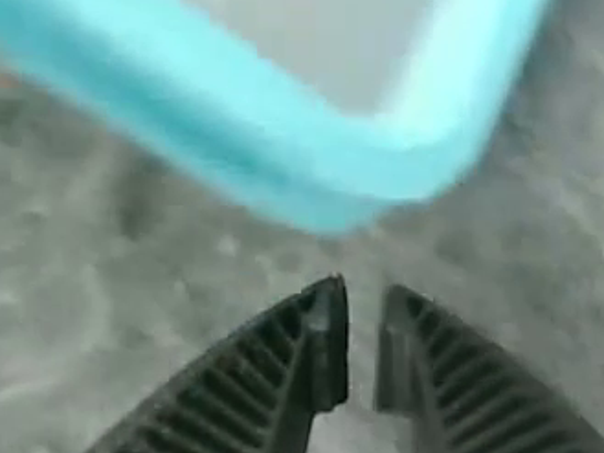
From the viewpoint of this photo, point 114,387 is 17.8cm away.
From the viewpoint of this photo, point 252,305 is 18.0cm away.
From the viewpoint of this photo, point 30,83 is 17.9cm away.
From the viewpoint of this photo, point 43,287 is 17.7cm away.
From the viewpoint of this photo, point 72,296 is 17.8cm away.
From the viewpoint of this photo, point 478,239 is 18.0cm away.
